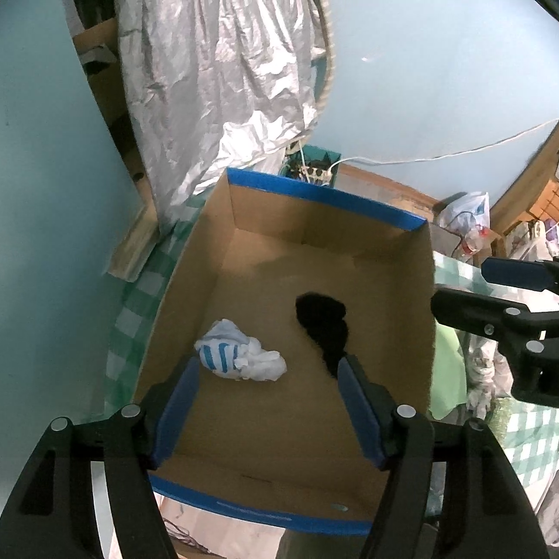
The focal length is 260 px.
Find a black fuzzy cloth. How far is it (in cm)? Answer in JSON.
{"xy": [324, 327], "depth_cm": 27.8}
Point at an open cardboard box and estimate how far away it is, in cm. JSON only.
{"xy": [389, 275], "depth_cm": 31.8}
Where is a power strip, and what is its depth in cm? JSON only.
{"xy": [316, 172], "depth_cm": 119.1}
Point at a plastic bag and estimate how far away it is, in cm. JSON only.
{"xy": [466, 215], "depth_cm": 99.0}
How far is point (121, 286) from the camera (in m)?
0.31
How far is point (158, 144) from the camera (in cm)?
25.0
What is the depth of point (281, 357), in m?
0.26
